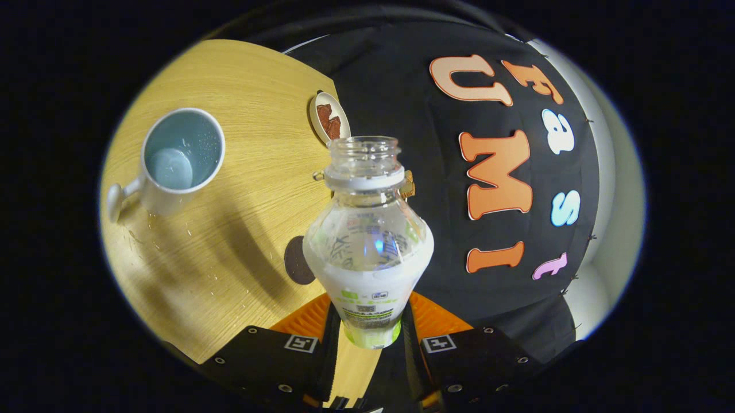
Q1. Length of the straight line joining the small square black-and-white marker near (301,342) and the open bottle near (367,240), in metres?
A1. About 0.066 m

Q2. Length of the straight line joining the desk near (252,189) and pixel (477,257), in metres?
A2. About 0.816 m

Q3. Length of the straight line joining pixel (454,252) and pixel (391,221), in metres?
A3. About 0.737 m

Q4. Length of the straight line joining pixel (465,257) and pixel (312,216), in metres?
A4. About 0.643 m

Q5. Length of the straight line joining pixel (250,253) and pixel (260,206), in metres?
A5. About 0.091 m

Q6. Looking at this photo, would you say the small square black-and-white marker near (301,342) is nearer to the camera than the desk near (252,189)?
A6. Yes

